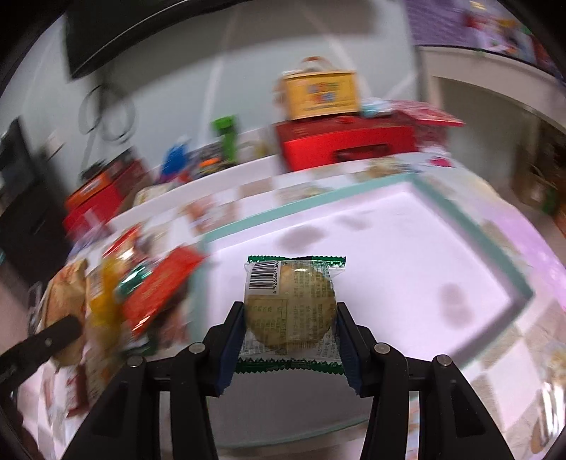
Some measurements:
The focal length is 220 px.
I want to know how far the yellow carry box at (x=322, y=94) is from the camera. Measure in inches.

around 19 inches

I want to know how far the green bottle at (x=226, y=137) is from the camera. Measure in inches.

around 22 inches

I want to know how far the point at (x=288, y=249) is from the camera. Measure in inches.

around 10 inches

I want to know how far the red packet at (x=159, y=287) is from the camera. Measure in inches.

around 8 inches

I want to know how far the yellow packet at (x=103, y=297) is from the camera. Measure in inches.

around 8 inches

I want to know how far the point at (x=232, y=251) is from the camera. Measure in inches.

around 10 inches

